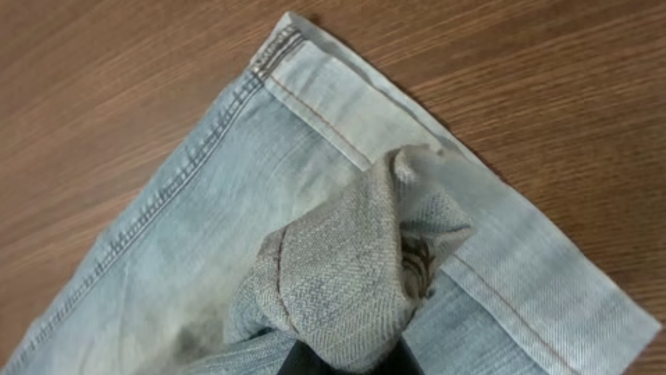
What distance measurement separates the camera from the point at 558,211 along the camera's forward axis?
0.572 feet

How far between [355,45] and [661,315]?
17.0cm

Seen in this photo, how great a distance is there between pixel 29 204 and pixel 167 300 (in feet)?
0.495

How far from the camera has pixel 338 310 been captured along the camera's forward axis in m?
0.087

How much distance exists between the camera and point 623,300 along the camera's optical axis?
163 millimetres

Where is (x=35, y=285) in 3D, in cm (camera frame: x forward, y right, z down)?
(33.4, -21.1, 7.0)

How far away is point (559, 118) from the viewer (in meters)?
0.174

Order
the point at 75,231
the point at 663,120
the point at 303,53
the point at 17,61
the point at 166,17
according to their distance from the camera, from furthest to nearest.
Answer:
the point at 17,61 > the point at 75,231 > the point at 166,17 > the point at 303,53 > the point at 663,120

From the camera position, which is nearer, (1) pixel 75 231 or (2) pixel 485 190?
(2) pixel 485 190

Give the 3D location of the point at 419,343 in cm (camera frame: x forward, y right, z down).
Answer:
(20.0, 3.8, 6.9)

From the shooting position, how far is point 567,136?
173 mm

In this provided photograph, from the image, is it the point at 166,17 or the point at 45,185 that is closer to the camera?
the point at 166,17

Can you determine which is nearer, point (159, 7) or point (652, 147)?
point (652, 147)

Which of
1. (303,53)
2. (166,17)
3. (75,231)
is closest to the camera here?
(303,53)

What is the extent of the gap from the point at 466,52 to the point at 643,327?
0.128 m

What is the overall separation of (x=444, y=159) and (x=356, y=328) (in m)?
0.125

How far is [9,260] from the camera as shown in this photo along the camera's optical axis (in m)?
0.351

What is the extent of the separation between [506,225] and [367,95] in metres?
0.087

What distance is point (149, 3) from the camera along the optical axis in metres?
0.288

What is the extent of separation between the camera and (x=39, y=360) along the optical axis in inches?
13.04

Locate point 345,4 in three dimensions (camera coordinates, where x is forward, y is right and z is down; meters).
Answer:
(0.221, 0.007, -0.091)

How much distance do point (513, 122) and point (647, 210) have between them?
0.193ft

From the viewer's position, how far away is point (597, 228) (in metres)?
0.168
